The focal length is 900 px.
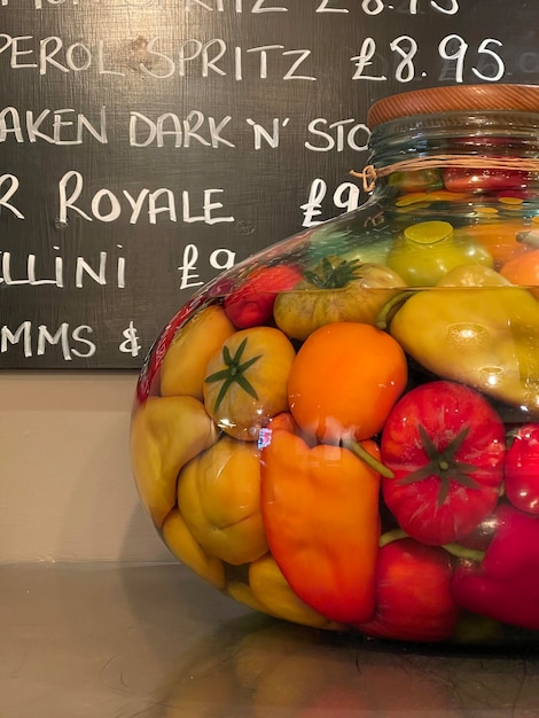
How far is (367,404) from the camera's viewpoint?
0.50 meters

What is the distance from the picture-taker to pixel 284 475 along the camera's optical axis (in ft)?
1.71

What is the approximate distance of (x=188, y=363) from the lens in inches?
23.0

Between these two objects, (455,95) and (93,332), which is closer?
(455,95)

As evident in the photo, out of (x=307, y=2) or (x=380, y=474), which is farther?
(x=307, y=2)

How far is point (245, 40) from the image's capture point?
894 mm

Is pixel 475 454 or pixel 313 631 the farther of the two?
pixel 313 631

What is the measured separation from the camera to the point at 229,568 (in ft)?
1.88

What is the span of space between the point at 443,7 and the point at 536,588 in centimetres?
61

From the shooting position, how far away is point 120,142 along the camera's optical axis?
903 millimetres

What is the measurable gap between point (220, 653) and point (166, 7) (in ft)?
2.05

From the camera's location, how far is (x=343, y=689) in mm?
525

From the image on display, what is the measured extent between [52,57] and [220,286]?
1.29ft

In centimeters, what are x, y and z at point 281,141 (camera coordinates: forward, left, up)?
(90, -1, 22)

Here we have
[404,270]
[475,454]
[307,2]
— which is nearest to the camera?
[475,454]

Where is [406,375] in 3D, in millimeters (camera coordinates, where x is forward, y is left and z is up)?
(502, -76, -9)

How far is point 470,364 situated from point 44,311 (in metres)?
0.54

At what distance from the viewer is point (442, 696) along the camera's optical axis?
0.51 metres

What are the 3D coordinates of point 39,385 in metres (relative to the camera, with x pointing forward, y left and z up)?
(0.92, 0.24, -0.03)

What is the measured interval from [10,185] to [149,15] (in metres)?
0.22

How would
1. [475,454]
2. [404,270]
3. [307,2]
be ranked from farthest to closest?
[307,2] → [404,270] → [475,454]

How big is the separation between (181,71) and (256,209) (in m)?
0.16

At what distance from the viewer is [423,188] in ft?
2.10
